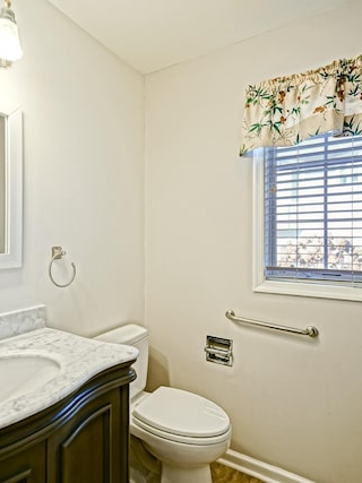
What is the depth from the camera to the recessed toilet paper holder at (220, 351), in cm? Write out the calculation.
Edge pixels: (219, 337), (219, 364)
Actual span across the view ≈ 16.2 cm
Apparent span = 364 - 337 = 27 px
Focal length ≈ 310 px
Depth = focal length · actual span / apparent span = 310 · 16.2 / 27 = 186.0 cm
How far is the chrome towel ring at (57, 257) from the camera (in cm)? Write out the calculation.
Edge pixels: (61, 246), (61, 288)
Actual span across the view ≈ 20.0 cm
Apparent span = 288 - 246 = 42 px
Depth = focal length · actual span / apparent span = 310 · 20.0 / 42 = 147.6 cm
